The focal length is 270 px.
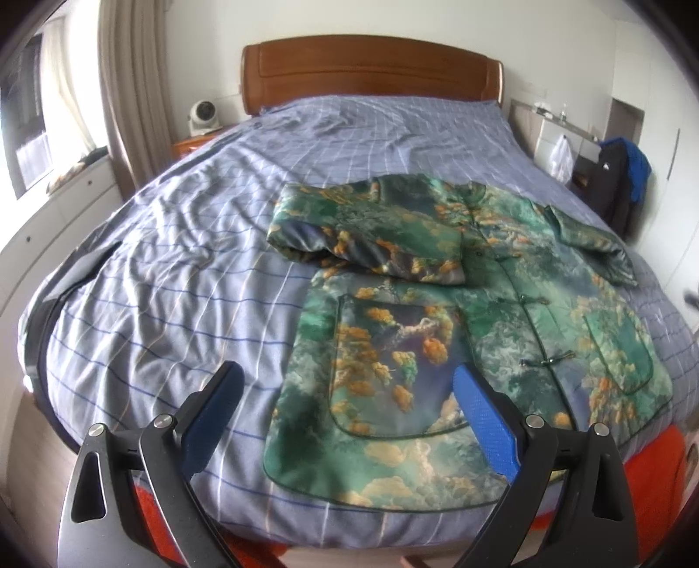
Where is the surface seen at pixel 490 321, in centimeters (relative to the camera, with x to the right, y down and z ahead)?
(15.8, 3.4, 26.4)

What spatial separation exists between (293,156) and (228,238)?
18.27 inches

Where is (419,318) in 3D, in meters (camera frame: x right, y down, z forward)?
(0.073, 0.029, 0.262)

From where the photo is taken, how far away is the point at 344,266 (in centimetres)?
32.1

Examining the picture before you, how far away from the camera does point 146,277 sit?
333 millimetres

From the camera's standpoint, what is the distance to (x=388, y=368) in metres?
0.23

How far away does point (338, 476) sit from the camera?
0.16 metres

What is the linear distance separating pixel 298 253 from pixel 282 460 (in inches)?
10.13

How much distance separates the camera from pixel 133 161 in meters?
1.38

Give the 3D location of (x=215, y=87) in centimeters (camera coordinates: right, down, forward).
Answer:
(-106.4, -164.2, 150.7)

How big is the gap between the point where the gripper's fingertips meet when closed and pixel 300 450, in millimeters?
101

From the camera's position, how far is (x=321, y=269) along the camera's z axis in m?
0.32

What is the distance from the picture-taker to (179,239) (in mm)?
408

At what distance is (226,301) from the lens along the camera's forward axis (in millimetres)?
309

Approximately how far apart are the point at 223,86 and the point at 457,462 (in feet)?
8.10

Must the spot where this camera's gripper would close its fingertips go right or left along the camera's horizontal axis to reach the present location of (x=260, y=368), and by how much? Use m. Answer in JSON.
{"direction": "left", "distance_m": 0.085}

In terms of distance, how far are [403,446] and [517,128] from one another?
7.520 ft

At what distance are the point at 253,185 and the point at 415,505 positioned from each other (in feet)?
2.10

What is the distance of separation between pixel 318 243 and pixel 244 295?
0.365 feet

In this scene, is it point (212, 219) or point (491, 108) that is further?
point (491, 108)

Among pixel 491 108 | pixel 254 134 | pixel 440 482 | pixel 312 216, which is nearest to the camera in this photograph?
pixel 440 482

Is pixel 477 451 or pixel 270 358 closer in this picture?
pixel 477 451

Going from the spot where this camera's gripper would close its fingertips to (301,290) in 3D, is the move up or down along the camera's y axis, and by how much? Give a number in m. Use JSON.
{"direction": "up", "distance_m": 0.035}

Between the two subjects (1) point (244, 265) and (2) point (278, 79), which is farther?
(2) point (278, 79)

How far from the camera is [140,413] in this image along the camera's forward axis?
19.7cm

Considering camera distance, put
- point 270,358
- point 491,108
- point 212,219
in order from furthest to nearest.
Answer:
point 491,108, point 212,219, point 270,358

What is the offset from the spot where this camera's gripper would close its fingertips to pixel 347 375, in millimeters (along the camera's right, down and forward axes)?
(1, 37, 87)
